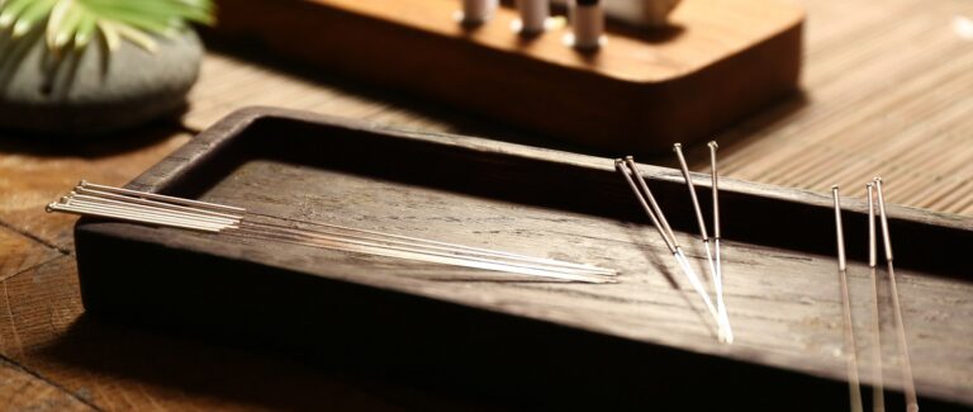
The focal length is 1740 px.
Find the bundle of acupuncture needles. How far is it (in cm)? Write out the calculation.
Pixel: (305, 236)
Endpoints: (52, 206), (615, 276)
Apparent span = sqrt((615 - 52)**2 + (276 - 206)**2) = 567 px
Physical span ~ 7.0 cm
Depth = focal length * physical span / apparent span = 1740 * 7.0 / 567 = 21.5 cm
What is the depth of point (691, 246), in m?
0.217
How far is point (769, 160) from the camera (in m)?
0.271
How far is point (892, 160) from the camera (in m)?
0.270
